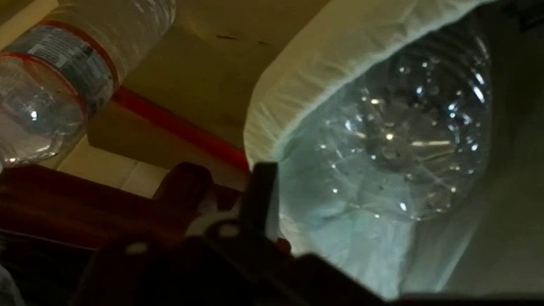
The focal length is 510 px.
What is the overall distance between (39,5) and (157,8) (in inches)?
22.40

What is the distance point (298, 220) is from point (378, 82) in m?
0.068

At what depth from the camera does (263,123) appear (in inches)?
6.98

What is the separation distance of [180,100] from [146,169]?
118 mm

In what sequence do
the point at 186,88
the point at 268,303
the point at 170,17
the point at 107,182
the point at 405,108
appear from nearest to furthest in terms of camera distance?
1. the point at 268,303
2. the point at 405,108
3. the point at 170,17
4. the point at 186,88
5. the point at 107,182

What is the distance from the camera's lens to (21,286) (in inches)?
15.31

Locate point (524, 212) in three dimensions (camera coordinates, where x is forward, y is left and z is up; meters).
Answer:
(0.234, -0.119, -0.028)

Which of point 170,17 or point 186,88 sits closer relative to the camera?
point 170,17

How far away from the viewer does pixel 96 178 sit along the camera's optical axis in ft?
1.861

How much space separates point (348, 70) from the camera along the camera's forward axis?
0.149m

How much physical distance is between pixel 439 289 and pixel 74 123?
0.734 feet

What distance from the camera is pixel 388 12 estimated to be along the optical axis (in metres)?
0.133

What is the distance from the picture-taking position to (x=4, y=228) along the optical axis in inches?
16.01

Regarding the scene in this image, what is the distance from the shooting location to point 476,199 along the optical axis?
0.798ft

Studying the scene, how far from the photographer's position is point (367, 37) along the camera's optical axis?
0.140 metres

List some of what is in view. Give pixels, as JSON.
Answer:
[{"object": "clear bottle", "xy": [404, 130]}]

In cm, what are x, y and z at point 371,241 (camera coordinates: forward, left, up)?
(20.9, -4.1, -3.6)

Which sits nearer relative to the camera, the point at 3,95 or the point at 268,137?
the point at 268,137
